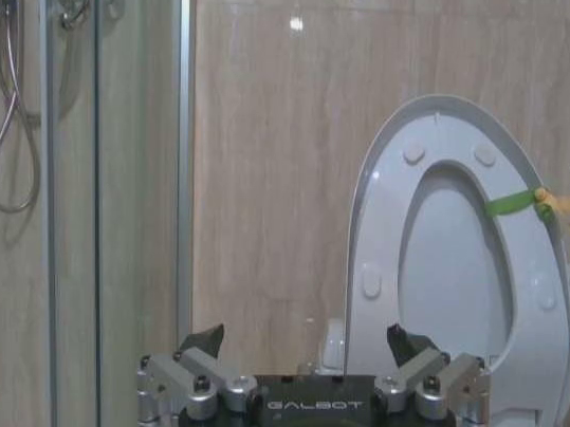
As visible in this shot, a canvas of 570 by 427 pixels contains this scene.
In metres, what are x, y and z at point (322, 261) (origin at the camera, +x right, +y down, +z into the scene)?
(0.103, 0.101, 0.944)

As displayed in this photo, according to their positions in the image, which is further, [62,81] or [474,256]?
[474,256]

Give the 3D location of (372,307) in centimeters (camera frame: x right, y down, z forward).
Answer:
(15.0, 12.1, 57.9)

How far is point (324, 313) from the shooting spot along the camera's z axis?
950mm

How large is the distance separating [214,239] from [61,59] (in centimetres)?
51.3

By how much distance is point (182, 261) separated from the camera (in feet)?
3.080

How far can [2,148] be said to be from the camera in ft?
3.083

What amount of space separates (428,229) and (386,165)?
123 mm

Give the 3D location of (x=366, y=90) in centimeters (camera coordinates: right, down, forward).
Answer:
(21.6, -24.4, 91.0)

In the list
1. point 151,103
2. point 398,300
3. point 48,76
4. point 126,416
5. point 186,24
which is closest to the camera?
point 48,76

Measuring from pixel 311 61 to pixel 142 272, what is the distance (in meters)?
0.582

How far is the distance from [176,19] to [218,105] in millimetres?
189

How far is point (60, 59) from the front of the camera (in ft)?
1.714

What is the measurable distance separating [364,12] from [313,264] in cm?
52.1

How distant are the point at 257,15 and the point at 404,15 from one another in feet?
1.270

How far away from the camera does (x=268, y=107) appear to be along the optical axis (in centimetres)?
93.4

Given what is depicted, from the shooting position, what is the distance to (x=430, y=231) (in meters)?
0.632

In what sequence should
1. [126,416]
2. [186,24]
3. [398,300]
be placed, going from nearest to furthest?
[398,300], [126,416], [186,24]

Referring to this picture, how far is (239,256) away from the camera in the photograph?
0.958 m

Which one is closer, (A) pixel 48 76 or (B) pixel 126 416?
(A) pixel 48 76

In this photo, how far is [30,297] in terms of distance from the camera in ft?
3.143

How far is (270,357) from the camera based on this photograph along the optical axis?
96.2cm

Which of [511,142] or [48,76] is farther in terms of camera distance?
[511,142]
